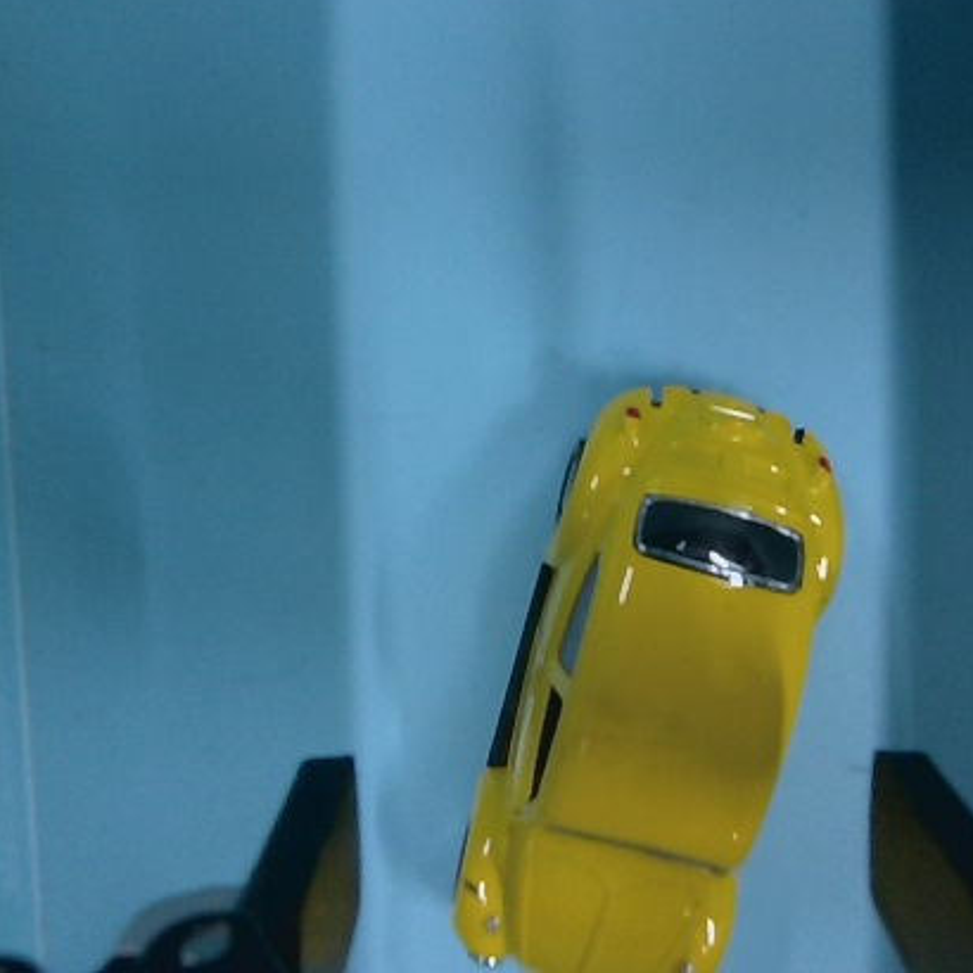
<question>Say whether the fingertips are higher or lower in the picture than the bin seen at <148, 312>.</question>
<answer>Lower</answer>
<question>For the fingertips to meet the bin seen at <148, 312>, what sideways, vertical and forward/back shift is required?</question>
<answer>Left: 0.079m, up: 0.072m and forward: 0.038m</answer>
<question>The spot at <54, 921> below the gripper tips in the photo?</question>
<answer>Yes</answer>
